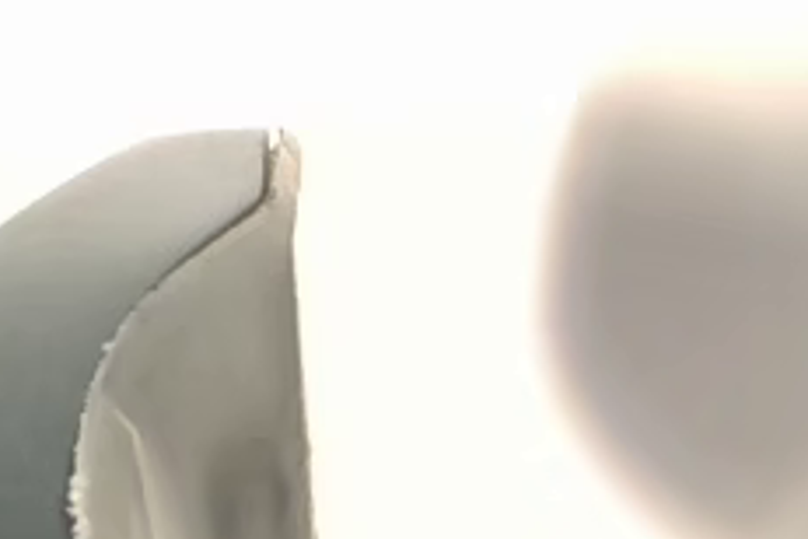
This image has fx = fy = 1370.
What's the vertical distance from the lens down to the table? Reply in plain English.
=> It's 24.9 cm up.
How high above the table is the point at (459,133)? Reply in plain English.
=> Its height is 0.0 cm.
